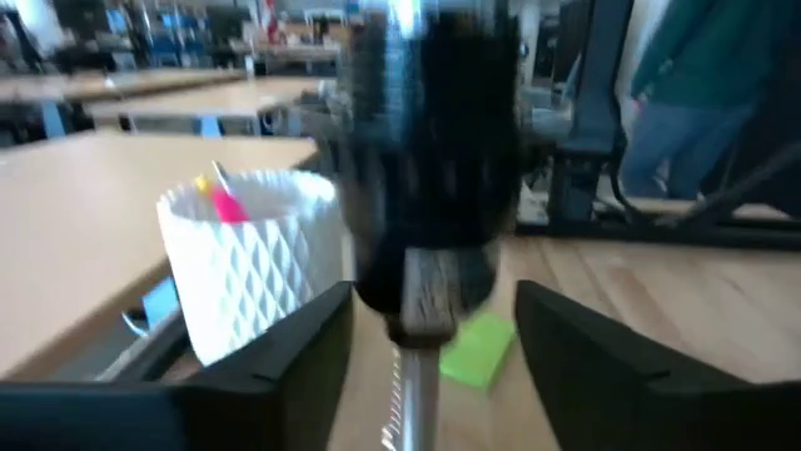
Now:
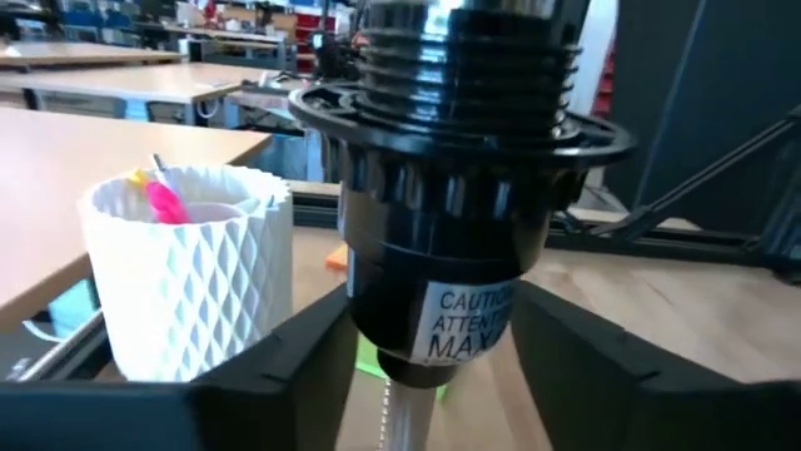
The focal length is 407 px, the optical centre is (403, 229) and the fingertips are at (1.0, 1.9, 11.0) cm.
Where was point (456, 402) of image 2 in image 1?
[501, 394]
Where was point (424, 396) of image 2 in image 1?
[432, 366]
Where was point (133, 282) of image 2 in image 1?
[203, 278]
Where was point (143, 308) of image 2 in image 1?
[212, 302]
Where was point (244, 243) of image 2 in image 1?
[296, 239]
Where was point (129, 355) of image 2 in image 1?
[203, 345]
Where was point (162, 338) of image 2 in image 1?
[229, 330]
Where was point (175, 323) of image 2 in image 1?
[239, 316]
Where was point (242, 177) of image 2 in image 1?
[294, 180]
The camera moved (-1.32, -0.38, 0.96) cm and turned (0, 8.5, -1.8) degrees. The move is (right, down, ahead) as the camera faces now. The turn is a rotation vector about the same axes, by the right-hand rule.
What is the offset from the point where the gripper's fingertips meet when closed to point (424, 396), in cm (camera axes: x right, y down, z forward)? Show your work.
Same point in image 1: (432, 366)
Lens distortion: small
Corrected for the turn = (432, 366) rotated by (0, -8.5, 1.8) degrees = (367, 366)
Disparity in x = 367 - 424 = -57 px
Pixels from centre = 367 - 403 = -36 px
Depth = (focal length * move right - pixels from centre * move ahead) / disparity = (407 * (-1.32) - (-36) * 0.96) / (-57) = (-537.24 - (-34.56)) / (-57) = -502.68 / (-57) = 8.8 cm
Right of the camera = (x - centre x) * depth / focal length = (424 - 403) * 8.8 / 407 = 0.5 cm
Down from the camera = (y - centre y) * depth / focal length = (396 - 229) * 8.8 / 407 = 3.6 cm
From the fingertips = (right, down, depth) - fingertips = (0.5, 3.6, 8.8) - (1.0, 1.9, 11.0) = (-0.5, 1.7, -2.2) cm
If I closed now, would that point be between the fingertips? maybe
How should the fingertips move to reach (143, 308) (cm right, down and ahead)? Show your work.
Same point in image 1: (212, 302)
Lens distortion: small
Corrected for the turn = (212, 302) rotated by (0, -8.5, 1.8) degrees = (130, 301)
Disparity in x = 130 - 143 = -13 px
Pixels from centre = 130 - 403 = -273 px
Depth = (focal length * move right - pixels from centre * move ahead) / disparity = (407 * (-1.32) - (-273) * 0.96) / (-13) = (-537.24 - (-262.08)) / (-13) = -275.16 / (-13) = 21.2 cm
Right of the camera: about -13.7 cm
Down from the camera: about 4.2 cm
From the fingertips = (right, down, depth) - fingertips = (-13.7, 4.2, 21.2) - (1.0, 1.9, 11.0) = (-14.7, 2.3, 10.2) cm
If I closed now, would that point be between the fingertips? no
